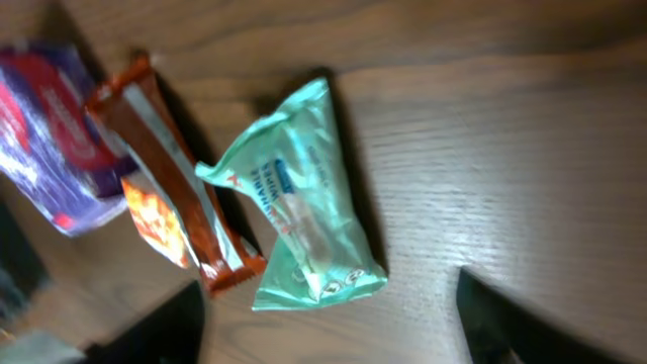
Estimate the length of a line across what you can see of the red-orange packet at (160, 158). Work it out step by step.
Physical size ≈ 16.3 cm
Endpoints: (114, 79), (234, 284)
Size in the image = √((234 - 114)² + (284 - 79)²) = 238 px
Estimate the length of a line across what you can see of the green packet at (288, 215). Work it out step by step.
Physical size ≈ 10.7 cm
Endpoints: (259, 119), (316, 307)
Size in the image = √((316 - 259)² + (307 - 119)²) = 196 px
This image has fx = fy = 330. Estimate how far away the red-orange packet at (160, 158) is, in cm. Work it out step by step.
Distance = focal length · physical size / size in the image = 330 · 16.3 / 238 = 22.6 cm
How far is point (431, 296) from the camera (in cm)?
19.8
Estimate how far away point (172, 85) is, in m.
0.221
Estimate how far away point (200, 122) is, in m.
0.224
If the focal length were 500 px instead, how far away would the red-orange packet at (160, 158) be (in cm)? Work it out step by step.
Distance = focal length · physical size / size in the image = 500 · 16.3 / 238 = 34.2 cm
